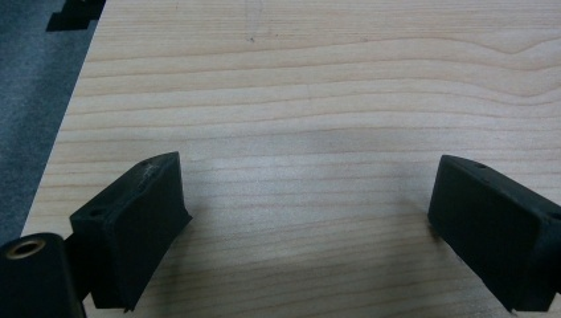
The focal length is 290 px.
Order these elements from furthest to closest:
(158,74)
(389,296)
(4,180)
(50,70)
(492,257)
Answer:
(50,70), (4,180), (158,74), (389,296), (492,257)

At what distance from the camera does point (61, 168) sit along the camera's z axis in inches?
4.42

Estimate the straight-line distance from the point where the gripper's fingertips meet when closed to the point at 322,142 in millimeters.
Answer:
16

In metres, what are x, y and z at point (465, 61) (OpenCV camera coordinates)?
(0.084, -0.044, 0.129)

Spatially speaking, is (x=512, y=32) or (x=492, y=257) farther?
(x=512, y=32)

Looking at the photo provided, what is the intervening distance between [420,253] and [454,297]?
0.015m

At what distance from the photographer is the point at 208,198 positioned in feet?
0.345

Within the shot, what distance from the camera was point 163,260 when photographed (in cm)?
9.6

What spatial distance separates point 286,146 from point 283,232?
0.034 m

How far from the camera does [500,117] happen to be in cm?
11.6

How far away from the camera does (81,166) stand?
0.113 m

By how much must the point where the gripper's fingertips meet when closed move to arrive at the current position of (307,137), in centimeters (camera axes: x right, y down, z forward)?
(0.1, -1.6, 0.1)

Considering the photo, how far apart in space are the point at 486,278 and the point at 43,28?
4.674 ft

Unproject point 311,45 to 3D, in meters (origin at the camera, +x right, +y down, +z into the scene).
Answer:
(0.015, -0.054, 0.137)

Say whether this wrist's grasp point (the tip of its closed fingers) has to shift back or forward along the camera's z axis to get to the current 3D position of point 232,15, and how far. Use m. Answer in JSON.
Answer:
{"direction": "forward", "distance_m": 0.035}

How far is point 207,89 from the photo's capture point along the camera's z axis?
12.7 cm

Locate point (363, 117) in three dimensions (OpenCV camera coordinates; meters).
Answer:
(0.034, -0.017, 0.118)

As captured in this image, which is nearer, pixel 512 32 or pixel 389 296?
pixel 389 296

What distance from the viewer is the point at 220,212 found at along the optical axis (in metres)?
0.103

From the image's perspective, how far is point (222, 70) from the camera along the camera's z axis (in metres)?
0.132

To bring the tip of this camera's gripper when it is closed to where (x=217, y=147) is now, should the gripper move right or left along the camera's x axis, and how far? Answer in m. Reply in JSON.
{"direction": "left", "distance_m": 0.035}

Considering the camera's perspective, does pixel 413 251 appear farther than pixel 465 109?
No

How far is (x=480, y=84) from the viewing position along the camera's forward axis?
0.123 meters

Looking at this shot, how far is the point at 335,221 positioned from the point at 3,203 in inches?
38.21

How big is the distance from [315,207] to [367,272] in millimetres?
27

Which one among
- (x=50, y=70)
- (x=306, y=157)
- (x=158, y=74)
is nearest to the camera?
(x=306, y=157)

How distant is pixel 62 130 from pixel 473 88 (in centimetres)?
17.6
